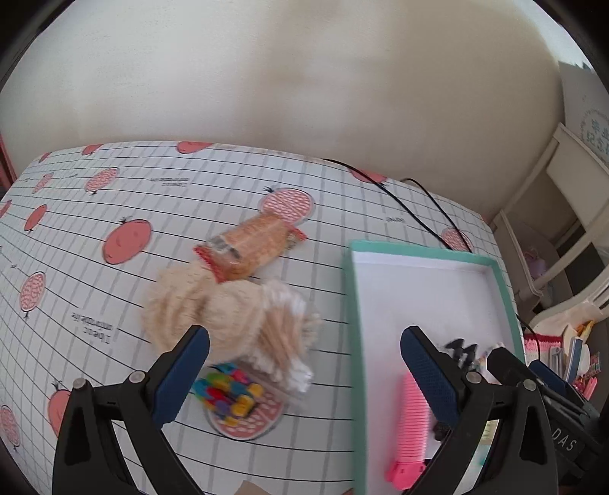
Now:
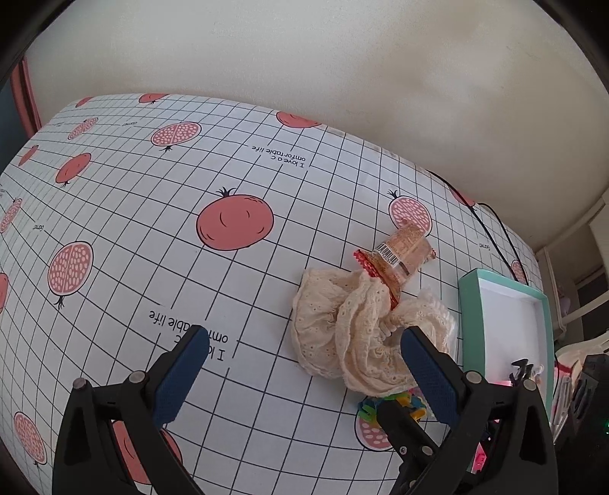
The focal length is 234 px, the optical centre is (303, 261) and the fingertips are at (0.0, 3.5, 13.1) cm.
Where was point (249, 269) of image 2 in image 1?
[129, 275]
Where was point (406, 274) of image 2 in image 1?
[238, 258]
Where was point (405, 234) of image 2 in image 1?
[252, 222]
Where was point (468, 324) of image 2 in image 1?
[348, 305]
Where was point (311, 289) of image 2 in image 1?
[158, 283]
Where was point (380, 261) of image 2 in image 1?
[212, 251]
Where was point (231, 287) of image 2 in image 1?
[117, 290]
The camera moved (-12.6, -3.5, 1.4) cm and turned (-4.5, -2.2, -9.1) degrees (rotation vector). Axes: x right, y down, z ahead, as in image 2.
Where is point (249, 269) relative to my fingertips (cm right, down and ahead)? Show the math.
Same point in image 1: (129, 275)
Lens distortion: too large to triangulate
Depth ≈ 18.3 cm
Right of the camera = (x - centre x) × depth / focal length = (249 - 303) × 18.3 / 234 = -4.2 cm
Down from the camera = (y - centre y) × depth / focal length = (269 - 261) × 18.3 / 234 = 0.6 cm
From the fingertips = (right, down, depth) - fingertips = (-4.2, 0.6, 18.3) - (0.0, 3.5, 13.1) = (-4.2, -2.9, 5.2) cm
Would closing now pinch that exact spot? no
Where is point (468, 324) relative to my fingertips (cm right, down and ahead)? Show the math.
Same point in image 1: (348, 305)
Lens distortion: too large to triangulate
Depth ≈ 18.9 cm
Right of the camera ≈ 17.0 cm
Down from the camera ≈ 6.5 cm
From the fingertips = (right, down, depth) - fingertips = (17.0, 6.5, 18.9) - (0.0, 3.5, 13.1) = (17.0, 3.0, 5.8) cm
Would closing now pinch that exact spot? no
